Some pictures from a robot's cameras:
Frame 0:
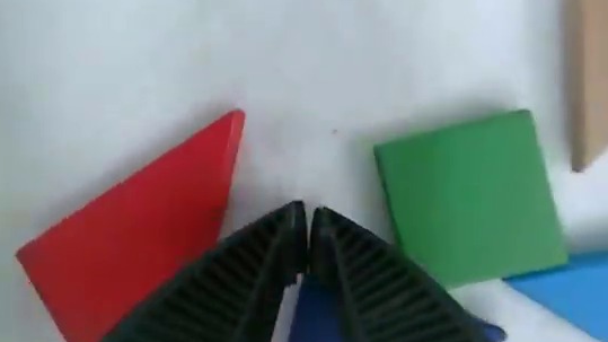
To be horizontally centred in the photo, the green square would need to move left.
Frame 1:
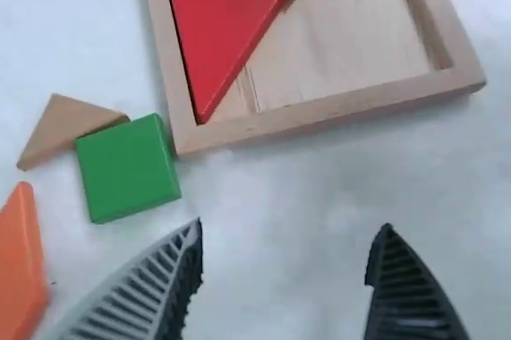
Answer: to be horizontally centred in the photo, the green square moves right.
